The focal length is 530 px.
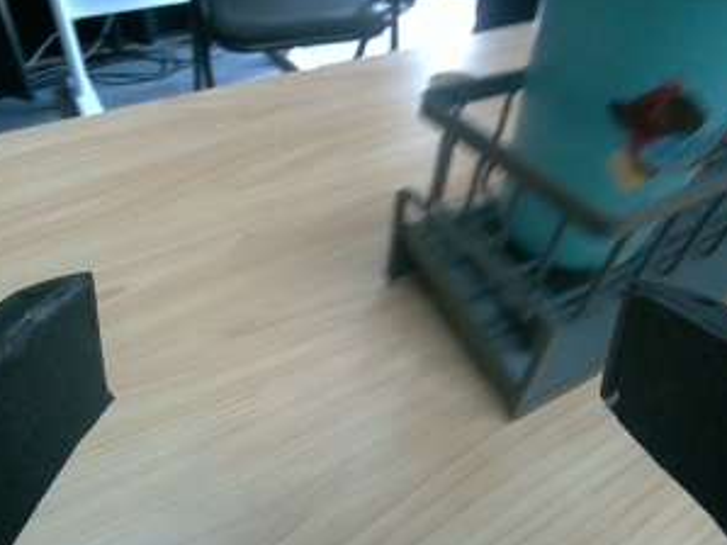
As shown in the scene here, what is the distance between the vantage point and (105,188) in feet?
1.041

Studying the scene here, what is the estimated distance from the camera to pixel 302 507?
0.189m

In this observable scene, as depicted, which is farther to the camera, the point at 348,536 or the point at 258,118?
the point at 258,118

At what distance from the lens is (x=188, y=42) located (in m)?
1.990

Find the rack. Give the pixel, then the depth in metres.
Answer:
(545, 317), 0.200 metres

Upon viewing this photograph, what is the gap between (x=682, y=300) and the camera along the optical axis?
8.0 centimetres

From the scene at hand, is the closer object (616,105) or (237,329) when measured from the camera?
(616,105)

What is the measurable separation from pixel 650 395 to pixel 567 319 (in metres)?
0.149

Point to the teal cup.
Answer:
[643, 113]

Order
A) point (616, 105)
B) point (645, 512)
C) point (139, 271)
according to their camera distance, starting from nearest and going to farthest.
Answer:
point (616, 105), point (645, 512), point (139, 271)

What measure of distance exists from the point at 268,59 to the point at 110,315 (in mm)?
1842

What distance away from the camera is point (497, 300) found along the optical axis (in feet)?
0.766

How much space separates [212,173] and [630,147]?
0.796ft

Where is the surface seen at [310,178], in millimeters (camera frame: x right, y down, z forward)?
(-35, -61, 341)

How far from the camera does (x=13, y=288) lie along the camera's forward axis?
9.82 inches

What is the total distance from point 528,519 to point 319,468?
78mm

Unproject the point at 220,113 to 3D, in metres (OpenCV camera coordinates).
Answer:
(-0.111, -0.123, 0.399)

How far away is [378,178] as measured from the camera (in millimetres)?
347

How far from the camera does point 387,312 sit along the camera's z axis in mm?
262
